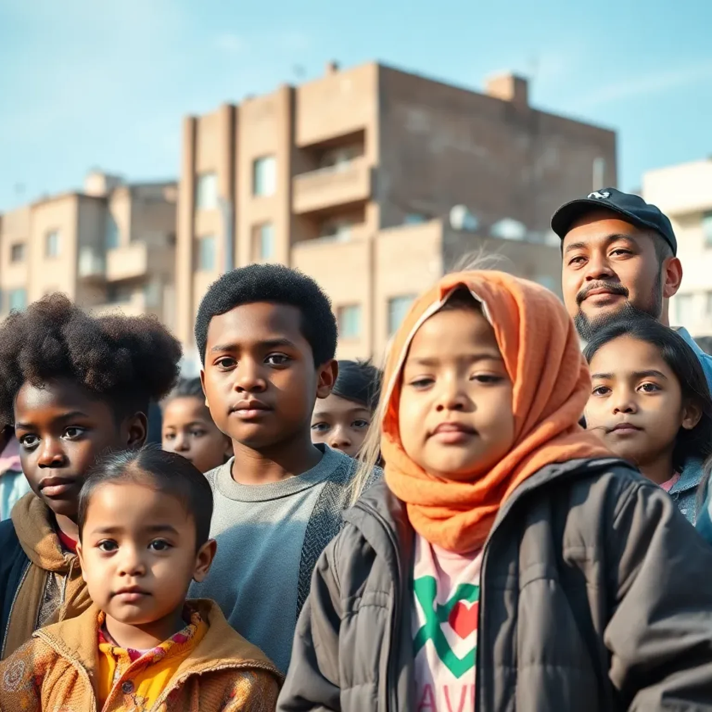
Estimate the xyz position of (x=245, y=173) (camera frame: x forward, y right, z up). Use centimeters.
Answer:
(3425, -339, 559)

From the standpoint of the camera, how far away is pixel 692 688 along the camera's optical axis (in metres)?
2.18

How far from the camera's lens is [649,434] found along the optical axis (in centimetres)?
362

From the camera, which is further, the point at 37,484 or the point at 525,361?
the point at 37,484

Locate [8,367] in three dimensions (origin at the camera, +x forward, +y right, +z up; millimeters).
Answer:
(3730, -1159, -38)

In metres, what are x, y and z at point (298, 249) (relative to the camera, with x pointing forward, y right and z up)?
(32.12, -1.64, 3.07)

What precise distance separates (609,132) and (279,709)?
36.3 metres

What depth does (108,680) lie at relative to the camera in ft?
9.85

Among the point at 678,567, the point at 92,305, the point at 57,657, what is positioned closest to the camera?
the point at 678,567

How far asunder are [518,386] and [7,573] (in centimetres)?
184

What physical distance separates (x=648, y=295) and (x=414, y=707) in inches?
89.0

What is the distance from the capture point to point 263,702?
292 cm

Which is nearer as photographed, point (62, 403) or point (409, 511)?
point (409, 511)

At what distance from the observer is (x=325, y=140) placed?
107ft

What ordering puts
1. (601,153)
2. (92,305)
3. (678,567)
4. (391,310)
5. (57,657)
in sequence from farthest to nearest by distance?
(601,153)
(391,310)
(92,305)
(57,657)
(678,567)

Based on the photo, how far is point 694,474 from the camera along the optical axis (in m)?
3.59

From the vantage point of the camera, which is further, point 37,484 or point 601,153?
point 601,153

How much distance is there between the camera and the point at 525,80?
34531 millimetres

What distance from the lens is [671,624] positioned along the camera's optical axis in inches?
86.4

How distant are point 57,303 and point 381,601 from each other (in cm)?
197

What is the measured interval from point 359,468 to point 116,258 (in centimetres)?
4010

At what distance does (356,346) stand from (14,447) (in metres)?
24.8

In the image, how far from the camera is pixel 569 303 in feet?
14.0
